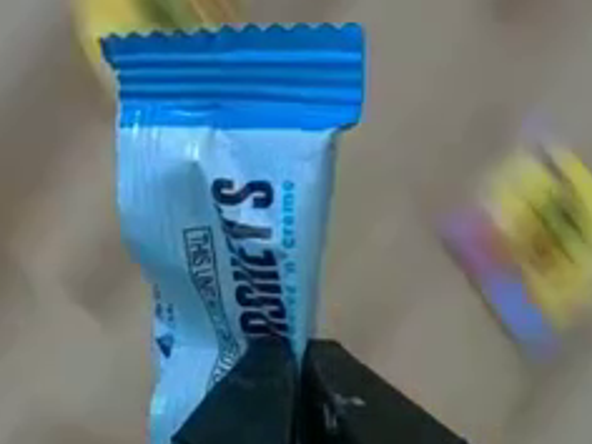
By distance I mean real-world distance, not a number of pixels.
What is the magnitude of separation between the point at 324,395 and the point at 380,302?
0.895 feet

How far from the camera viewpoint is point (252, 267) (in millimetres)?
105

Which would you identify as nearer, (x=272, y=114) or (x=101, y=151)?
(x=272, y=114)

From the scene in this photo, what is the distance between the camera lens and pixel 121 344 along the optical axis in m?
0.308

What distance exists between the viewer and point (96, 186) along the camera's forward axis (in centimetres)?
29.9

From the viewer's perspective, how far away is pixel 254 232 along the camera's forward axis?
103 mm

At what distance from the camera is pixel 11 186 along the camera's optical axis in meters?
0.286

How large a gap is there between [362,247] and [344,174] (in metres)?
0.032

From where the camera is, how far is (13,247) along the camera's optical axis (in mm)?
288

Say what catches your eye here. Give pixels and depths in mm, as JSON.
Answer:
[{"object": "blue-and-white candy", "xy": [239, 194], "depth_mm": 103}]

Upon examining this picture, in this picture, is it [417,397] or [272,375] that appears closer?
[272,375]

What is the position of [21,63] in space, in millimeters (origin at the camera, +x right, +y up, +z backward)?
(-98, 57, -284)

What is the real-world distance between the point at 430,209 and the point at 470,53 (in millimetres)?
71

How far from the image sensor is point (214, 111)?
10.3 centimetres

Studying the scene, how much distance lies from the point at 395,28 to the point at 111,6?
0.403 ft

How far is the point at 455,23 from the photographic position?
0.362 meters

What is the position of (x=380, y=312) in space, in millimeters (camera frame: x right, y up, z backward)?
(36, -39, -357)

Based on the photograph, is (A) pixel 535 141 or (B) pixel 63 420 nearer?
(B) pixel 63 420
